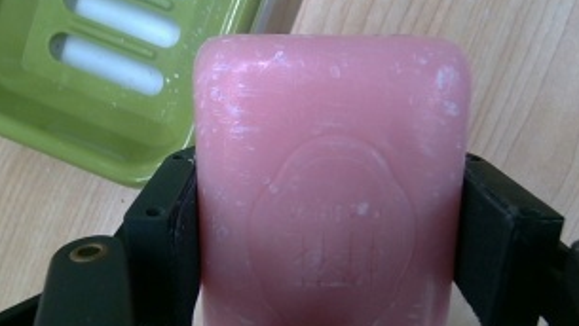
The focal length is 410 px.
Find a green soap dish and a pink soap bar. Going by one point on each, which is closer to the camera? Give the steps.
Green soap dish: at (59, 27), depth: about 13.9 cm
Pink soap bar: at (331, 112), depth: about 6.5 cm
Compare the depths: 6.5 < 13.9
Closer to the camera: pink soap bar
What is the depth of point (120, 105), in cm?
14.0
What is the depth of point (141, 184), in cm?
11.9
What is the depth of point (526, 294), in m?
0.068
